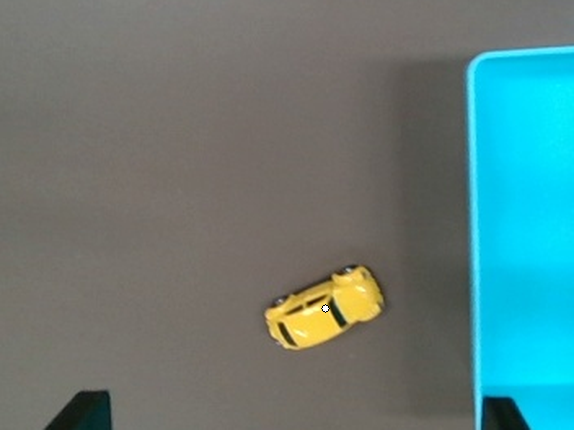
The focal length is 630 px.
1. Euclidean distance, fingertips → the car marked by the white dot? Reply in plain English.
The fingertips are 38.1 cm from the car marked by the white dot.
